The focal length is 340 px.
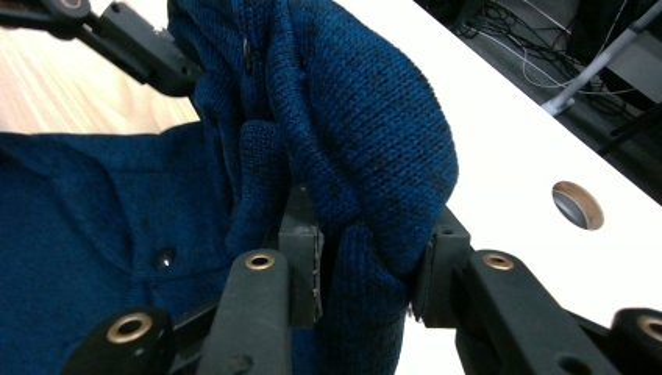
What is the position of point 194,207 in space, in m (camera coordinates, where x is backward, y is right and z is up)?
(-0.216, -0.087, -0.013)

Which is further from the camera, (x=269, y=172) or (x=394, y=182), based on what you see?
(x=269, y=172)

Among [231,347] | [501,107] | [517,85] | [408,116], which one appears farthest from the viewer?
[517,85]

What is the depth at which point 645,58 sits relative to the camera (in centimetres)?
130.8

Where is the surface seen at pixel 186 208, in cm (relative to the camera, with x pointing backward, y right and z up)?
(-21.5, -9.1, -1.4)

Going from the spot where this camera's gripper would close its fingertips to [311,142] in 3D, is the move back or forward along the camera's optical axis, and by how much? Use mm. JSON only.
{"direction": "back", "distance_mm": 32}

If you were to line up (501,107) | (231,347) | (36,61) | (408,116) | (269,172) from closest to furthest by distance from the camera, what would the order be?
(231,347) < (408,116) < (269,172) < (36,61) < (501,107)

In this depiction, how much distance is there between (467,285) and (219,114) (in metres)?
0.110

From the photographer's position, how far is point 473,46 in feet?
5.691

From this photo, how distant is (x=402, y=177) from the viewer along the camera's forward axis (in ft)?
0.232

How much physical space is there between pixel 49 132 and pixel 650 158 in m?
2.049

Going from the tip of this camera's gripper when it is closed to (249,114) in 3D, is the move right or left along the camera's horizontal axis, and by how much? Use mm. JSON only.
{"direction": "left", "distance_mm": 35}

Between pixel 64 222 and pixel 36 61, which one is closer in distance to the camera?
pixel 64 222

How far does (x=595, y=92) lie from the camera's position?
1.586 metres

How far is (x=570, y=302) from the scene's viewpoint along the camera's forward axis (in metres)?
0.247

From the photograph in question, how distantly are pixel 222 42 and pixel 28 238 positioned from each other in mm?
164

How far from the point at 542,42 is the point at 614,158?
31.14 inches

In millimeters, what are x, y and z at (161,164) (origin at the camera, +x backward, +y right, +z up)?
(-225, -112, 15)

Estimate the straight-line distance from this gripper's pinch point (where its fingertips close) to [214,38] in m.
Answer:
0.083

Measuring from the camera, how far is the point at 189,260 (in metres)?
0.197

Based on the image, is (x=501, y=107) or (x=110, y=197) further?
(x=501, y=107)

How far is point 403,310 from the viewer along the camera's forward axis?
0.086 metres

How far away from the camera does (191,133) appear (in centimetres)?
23.8

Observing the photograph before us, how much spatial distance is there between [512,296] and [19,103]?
0.312 metres

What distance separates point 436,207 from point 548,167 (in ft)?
1.015

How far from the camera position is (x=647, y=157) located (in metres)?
1.494

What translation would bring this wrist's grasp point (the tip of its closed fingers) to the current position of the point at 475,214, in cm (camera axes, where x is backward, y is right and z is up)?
(-15.7, 10.6, -1.5)
